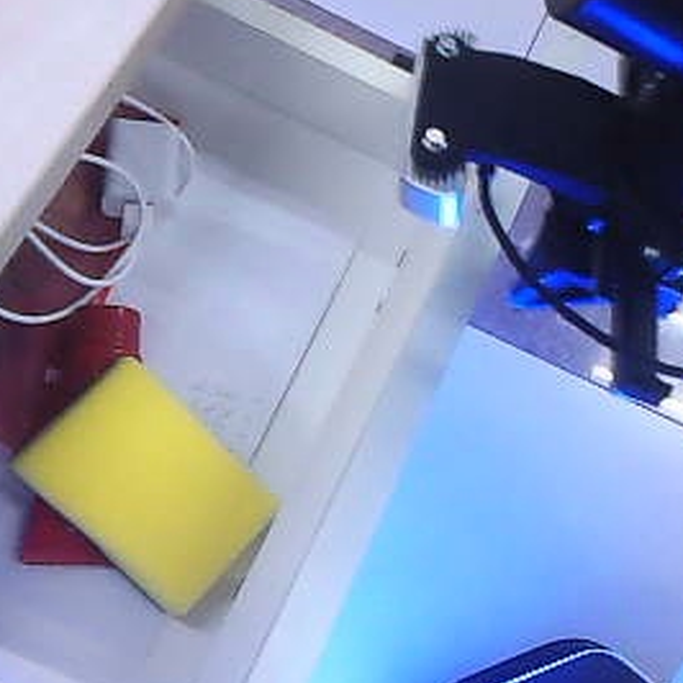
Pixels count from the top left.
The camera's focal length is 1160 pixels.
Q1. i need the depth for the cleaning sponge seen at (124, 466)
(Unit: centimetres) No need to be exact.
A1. 52

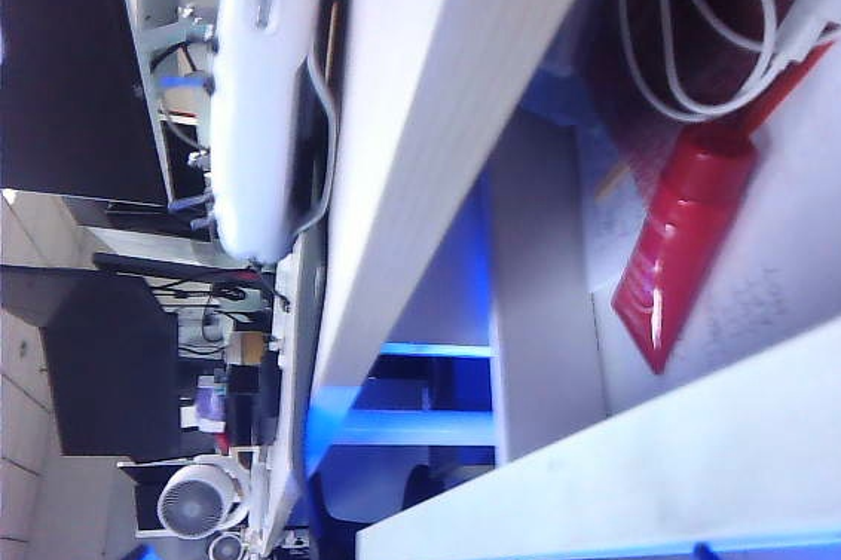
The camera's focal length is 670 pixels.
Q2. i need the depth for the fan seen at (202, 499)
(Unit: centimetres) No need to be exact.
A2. 195

